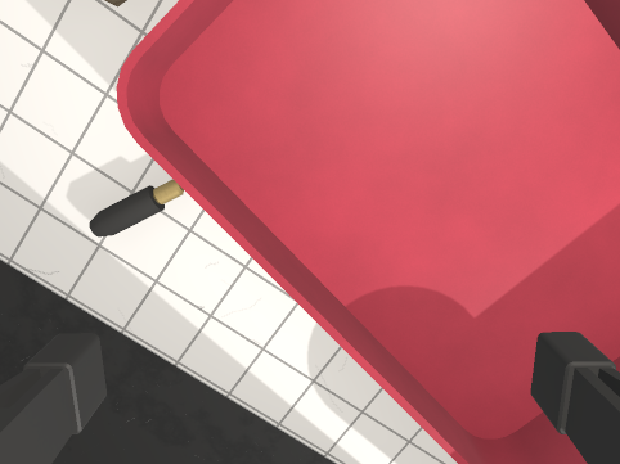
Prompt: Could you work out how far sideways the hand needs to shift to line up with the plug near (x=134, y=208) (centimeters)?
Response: Left by 8.9 cm

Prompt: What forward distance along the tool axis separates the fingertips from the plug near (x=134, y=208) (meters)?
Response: 0.136 m

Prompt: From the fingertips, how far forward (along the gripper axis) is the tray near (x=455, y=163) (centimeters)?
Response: 14.9 cm

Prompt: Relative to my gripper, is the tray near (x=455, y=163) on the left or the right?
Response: Right

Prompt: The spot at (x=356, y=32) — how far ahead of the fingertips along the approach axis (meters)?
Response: 0.149 m

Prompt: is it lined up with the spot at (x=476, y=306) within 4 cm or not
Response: No

